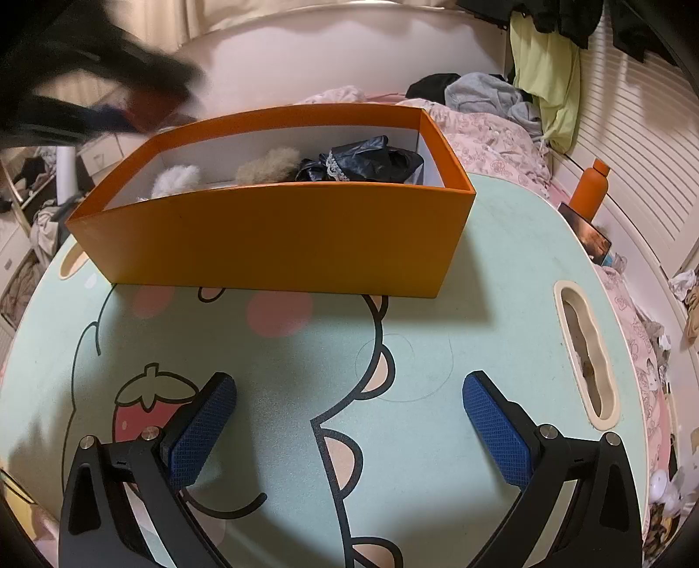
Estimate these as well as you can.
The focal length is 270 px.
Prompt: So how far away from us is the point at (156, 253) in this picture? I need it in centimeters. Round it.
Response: 12 cm.

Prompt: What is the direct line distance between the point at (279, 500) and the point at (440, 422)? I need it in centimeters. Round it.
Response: 7 cm.

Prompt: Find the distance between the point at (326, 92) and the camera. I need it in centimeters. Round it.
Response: 88 cm.

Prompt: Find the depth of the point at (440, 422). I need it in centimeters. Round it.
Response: 10 cm.

